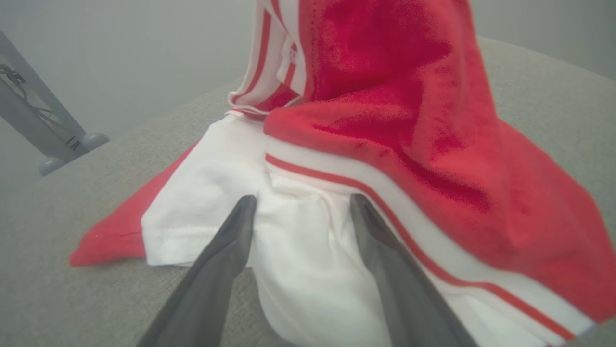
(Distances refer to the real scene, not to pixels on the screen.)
The Euclidean distance from point (137, 14) to point (54, 326) measures forty-eight centimetres.
Along the camera's viewing axis, point (54, 326) is ten centimetres out.
The depth at point (174, 101) is fifty centimetres.
Between point (137, 14) and point (64, 290), the one more in the foreground is point (64, 290).
From the viewpoint of this photo, point (181, 67) is forty-seven centimetres away.
